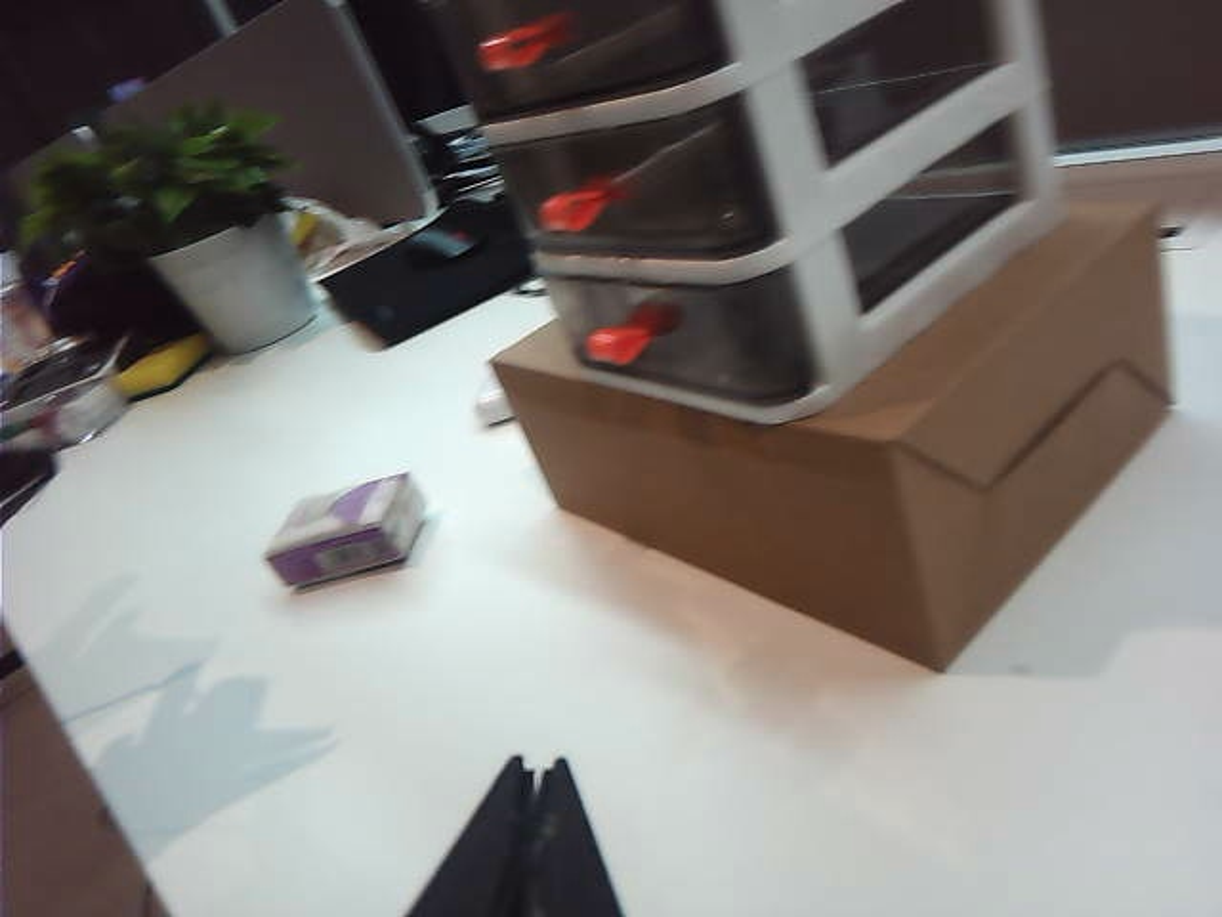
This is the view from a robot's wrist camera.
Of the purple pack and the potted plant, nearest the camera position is the purple pack.
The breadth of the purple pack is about 5.2 centimetres.
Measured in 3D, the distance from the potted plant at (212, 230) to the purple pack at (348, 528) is 62.1 centimetres.
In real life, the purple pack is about 8.7 centimetres long.
